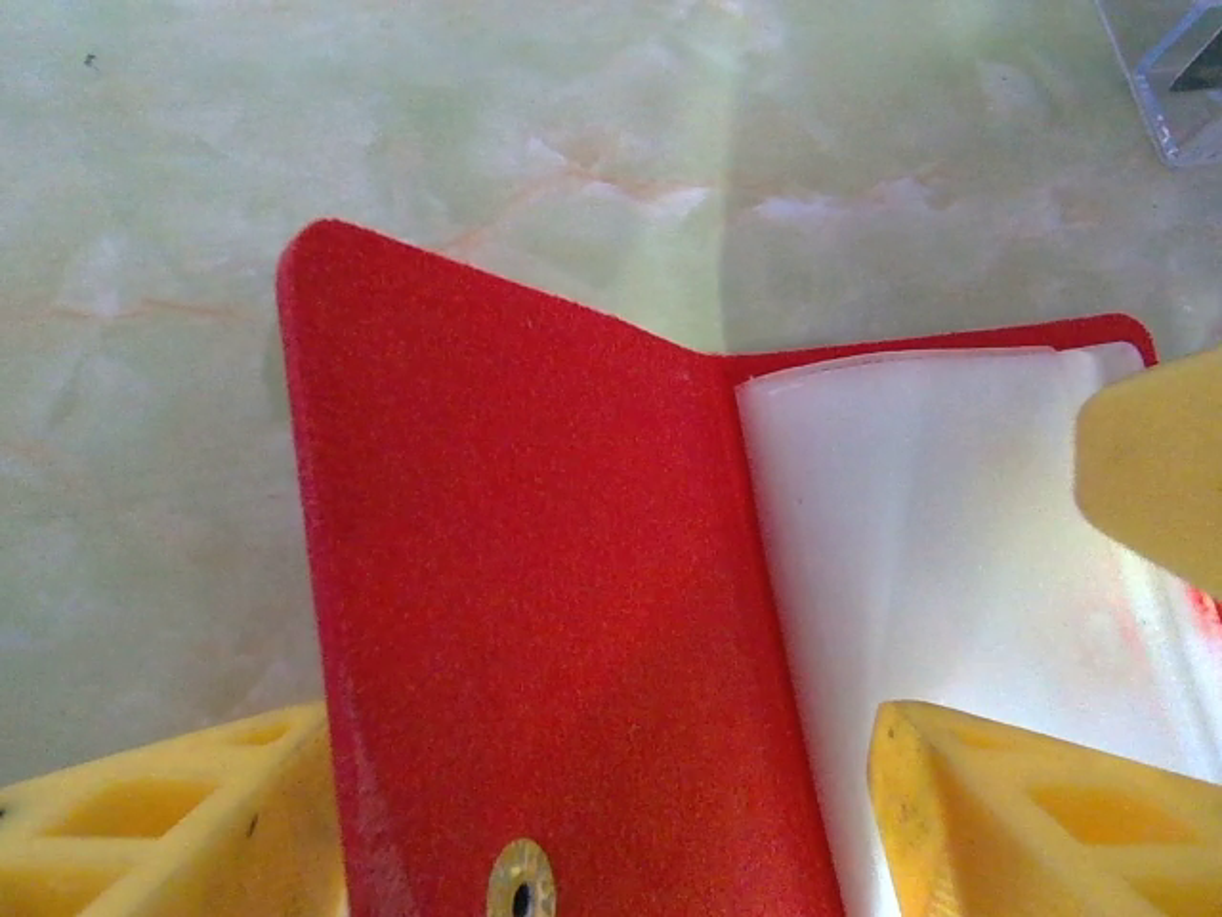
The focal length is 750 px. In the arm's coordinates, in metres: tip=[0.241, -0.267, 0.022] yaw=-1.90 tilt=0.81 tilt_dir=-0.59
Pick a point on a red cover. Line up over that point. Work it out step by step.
Red cover: pixel (554, 658)
Going straight down, the gripper lands at: (619, 692)
Error right in the image ~ -0.013 m
Error up in the image ~ 0.004 m
Image right, in the arm's axes = (cos(yaw), sin(yaw)) = (cos(-1.90), sin(-1.90)) = (-0.323, -0.946)
Image up, in the arm's axes = (-sin(yaw), cos(yaw)) = (0.946, -0.323)
Move = error right * image right + error up * image up = -0.013 * (-0.323, -0.946) + 0.004 * (0.946, -0.323) = (0.008, 0.011) m
Target = tip + move = (0.241, -0.267) + (0.008, 0.011) = (0.249, -0.256) m
Distance to move = sqrt(0.008**2 + 0.011**2) = 0.014 m
Lined up already (within 0.02 m)? 0.014 < 0.02, so yes
